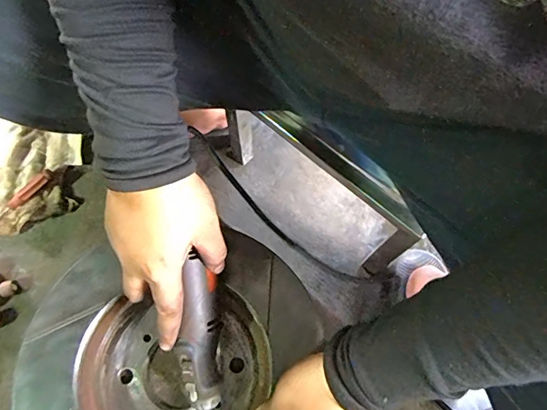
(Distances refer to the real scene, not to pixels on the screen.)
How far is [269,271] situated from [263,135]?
0.40m

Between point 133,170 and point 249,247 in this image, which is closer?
point 133,170

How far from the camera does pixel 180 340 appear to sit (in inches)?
13.83

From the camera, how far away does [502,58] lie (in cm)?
15.5

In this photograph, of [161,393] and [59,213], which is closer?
[161,393]

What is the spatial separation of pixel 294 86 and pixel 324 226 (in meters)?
0.39

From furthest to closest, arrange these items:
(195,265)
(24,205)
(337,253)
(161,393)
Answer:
(337,253) > (24,205) > (161,393) > (195,265)

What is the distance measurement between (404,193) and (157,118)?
20.4 cm

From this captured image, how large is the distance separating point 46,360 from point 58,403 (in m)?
0.04

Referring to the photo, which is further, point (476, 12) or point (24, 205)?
point (24, 205)

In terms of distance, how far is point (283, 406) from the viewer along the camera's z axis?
0.31 m

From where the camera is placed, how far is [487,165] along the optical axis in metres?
0.25

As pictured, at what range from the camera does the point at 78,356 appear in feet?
1.22

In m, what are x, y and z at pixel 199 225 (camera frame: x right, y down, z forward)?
(-0.054, 0.014, 0.320)

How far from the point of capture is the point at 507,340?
0.754 feet

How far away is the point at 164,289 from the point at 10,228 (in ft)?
0.76

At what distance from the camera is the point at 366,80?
0.23 metres

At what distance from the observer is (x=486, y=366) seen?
0.791ft

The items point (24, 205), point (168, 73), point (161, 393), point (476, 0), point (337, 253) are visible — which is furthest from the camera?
point (337, 253)

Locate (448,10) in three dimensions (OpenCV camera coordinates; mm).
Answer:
(60, -67, 153)

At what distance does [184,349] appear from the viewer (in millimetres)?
352

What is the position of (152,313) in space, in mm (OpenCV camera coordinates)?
(-115, 103, 423)

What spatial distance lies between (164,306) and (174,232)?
0.06m
